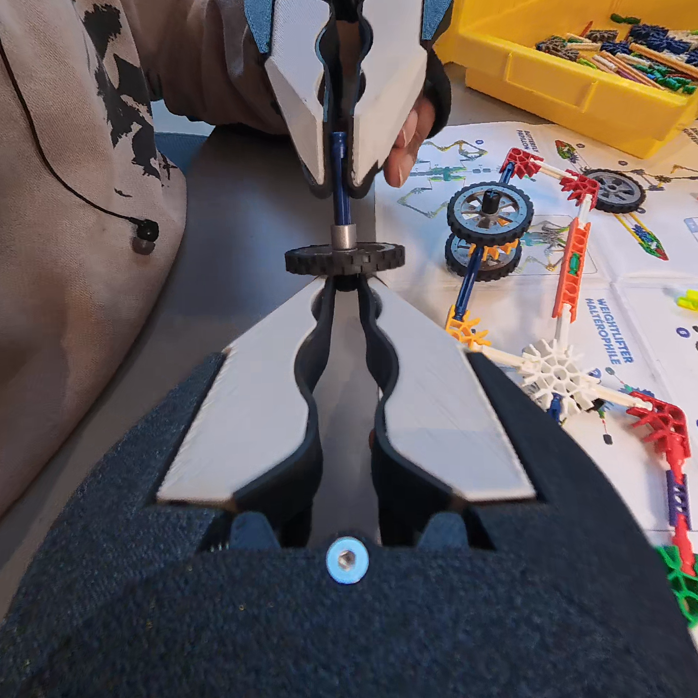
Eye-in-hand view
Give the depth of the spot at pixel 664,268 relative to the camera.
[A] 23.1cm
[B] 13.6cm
A
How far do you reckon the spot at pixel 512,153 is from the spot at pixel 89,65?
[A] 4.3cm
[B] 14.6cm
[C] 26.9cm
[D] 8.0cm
C
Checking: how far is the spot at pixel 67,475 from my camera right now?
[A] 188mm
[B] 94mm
A
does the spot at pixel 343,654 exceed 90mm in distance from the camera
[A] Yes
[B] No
B
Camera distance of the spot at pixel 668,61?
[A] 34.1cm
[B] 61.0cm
A
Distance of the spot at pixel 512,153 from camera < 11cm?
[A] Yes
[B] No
B
